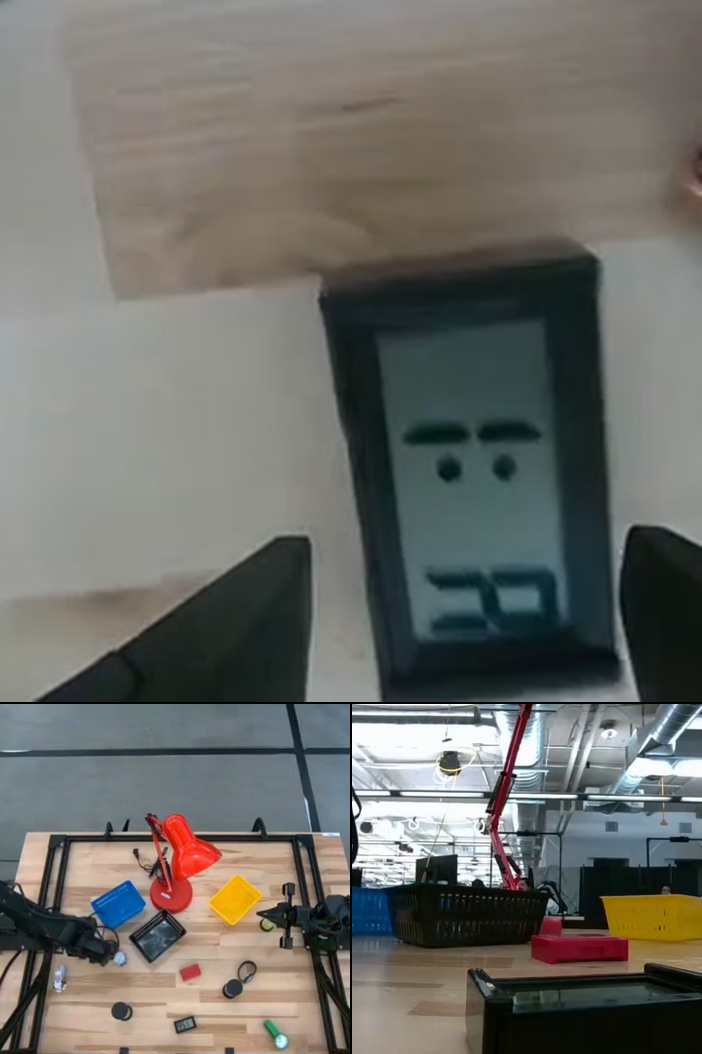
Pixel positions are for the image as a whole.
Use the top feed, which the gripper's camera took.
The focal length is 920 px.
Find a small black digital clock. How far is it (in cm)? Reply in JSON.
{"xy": [471, 510], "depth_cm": 12.4}
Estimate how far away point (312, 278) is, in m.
0.126
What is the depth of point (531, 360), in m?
0.118
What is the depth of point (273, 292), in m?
0.127
